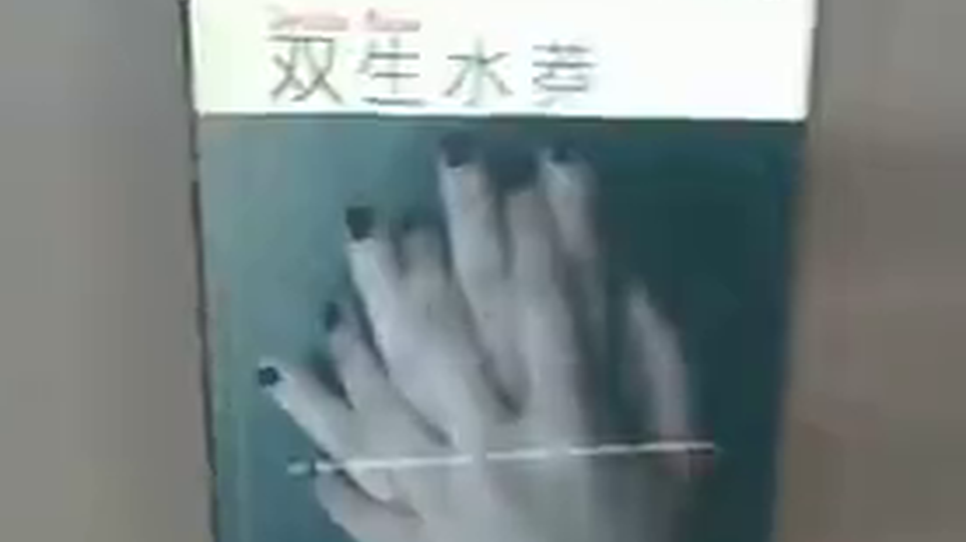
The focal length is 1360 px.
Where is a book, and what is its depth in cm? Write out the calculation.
Position in the image: (498, 141)
Opposite edges: (201, 298), (789, 298)
Size in the image = 789 - 201 = 588 px
Physical size ~ 16.4 cm
Depth = focal length * physical size / size in the image = 1360 * 16.4 / 588 = 37.9 cm
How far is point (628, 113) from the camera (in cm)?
36.8
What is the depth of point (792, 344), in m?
0.412
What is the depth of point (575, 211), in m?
0.374
